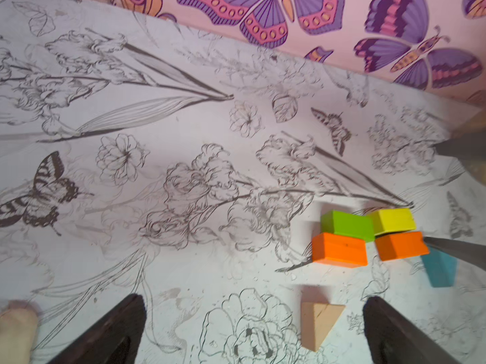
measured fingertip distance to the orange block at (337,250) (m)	0.20
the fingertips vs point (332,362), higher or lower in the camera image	higher
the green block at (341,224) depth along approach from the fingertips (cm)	17
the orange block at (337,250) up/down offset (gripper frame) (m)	0.11 down
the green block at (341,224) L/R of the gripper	right
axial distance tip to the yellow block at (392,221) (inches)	8
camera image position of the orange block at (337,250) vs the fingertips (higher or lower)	higher
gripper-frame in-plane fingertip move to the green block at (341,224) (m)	0.11 to the right; 0.09 down
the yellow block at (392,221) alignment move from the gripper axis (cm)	19 to the right; 10 down
